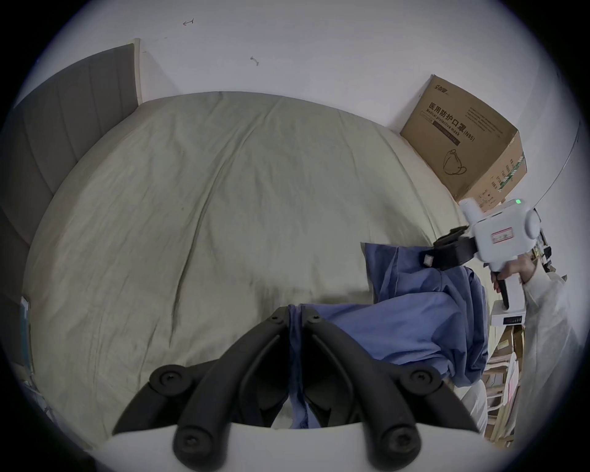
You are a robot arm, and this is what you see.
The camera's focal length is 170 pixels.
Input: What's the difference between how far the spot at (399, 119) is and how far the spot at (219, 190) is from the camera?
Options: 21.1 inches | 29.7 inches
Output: 21.1 inches
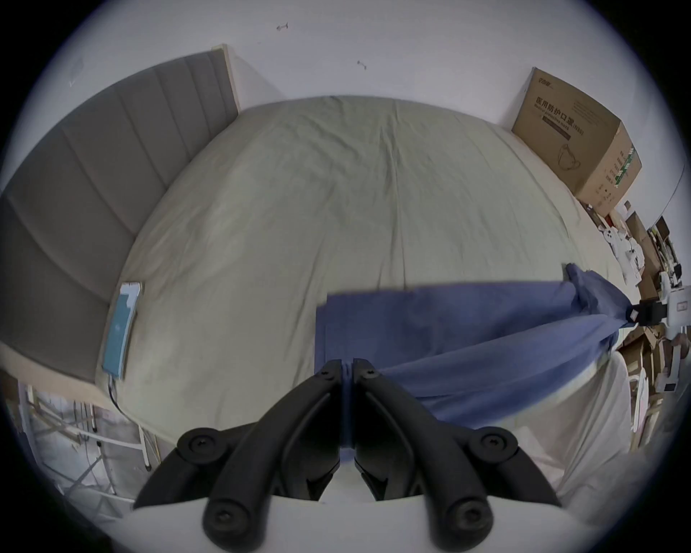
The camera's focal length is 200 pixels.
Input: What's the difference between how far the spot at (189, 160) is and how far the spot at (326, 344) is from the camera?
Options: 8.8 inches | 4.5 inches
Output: 8.8 inches
